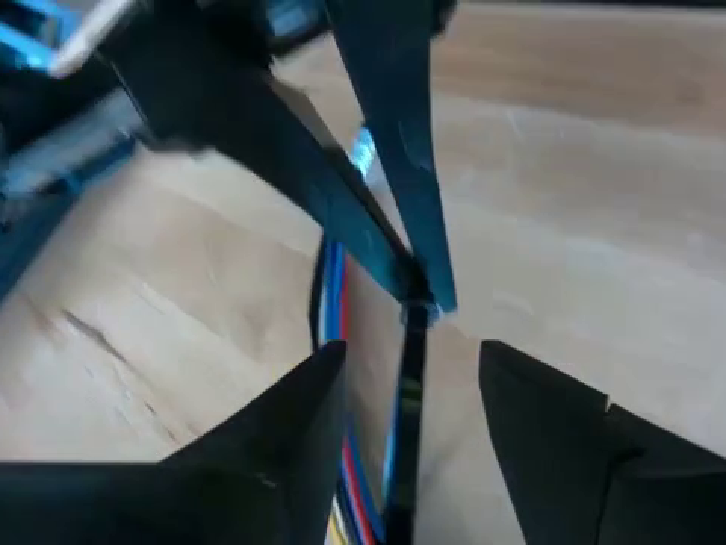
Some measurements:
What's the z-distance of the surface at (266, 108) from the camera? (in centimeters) 10.2
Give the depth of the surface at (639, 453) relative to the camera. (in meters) 0.058
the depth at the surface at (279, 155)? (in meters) 0.108
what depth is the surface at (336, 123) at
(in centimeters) 22.5
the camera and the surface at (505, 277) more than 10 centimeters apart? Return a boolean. true
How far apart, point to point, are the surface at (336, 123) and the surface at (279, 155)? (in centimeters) 12.5
